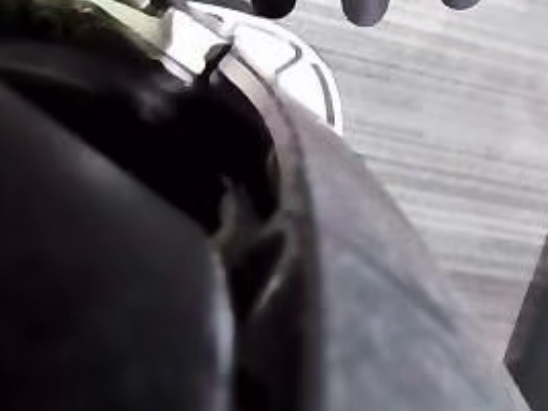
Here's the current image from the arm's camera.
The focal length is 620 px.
Let me know the depth of the spot at [319, 329].
A. 11.5 inches
B. 2.6 inches
C. 5.4 inches
D. 24.3 inches
B
Let me know the depth of the spot at [516, 196].
A. 13.0 inches
B. 39.3 inches
C. 18.8 inches
D. 27.2 inches
D
Let me know the depth of the spot at [444, 50].
A. 43.8 inches
B. 24.4 inches
C. 13.6 inches
D. 78.5 inches
B
